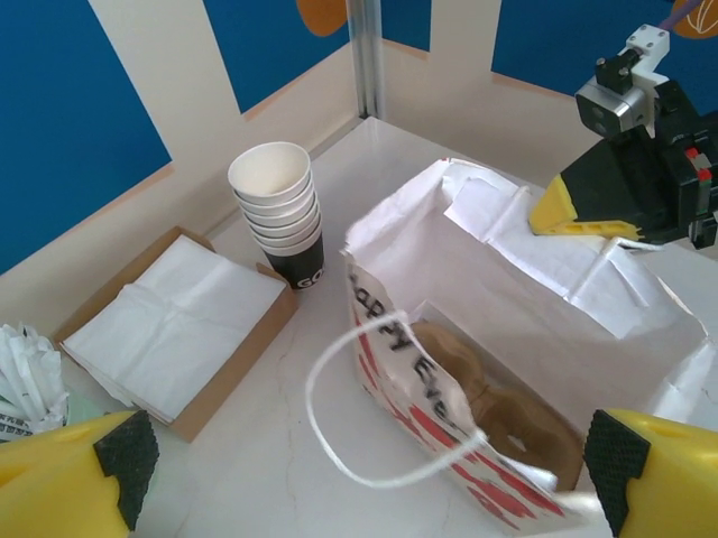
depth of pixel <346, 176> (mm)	734
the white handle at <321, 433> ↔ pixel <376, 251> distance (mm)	244
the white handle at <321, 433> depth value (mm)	482
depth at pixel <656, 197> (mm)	251
